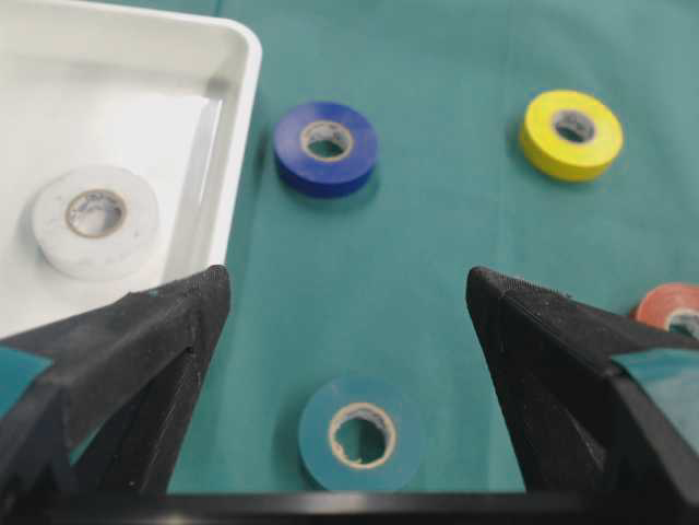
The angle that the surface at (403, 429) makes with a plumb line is 88°.
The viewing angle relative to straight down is 30°.
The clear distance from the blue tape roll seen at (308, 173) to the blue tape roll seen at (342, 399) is 13.5 cm.
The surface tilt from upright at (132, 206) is 88°.
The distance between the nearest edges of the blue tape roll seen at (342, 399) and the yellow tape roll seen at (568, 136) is 21.5 cm.
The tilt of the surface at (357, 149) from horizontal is 5°.
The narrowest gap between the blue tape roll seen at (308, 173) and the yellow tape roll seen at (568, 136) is 11.1 cm.
